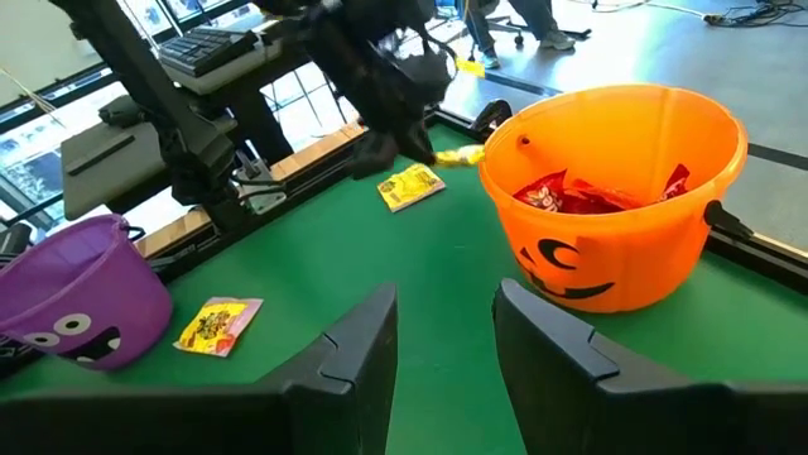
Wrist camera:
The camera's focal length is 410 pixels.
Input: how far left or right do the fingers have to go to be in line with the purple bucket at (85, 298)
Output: Left 13.1 in.
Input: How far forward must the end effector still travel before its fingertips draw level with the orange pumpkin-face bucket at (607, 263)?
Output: Around 6.4 in.
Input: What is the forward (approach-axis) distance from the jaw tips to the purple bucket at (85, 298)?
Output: Around 10.0 in.
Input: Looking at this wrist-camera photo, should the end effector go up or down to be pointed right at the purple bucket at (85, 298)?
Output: Down.
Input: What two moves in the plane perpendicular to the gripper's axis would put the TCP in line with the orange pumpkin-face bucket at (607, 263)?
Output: Right 5.0 in / down 2.7 in.
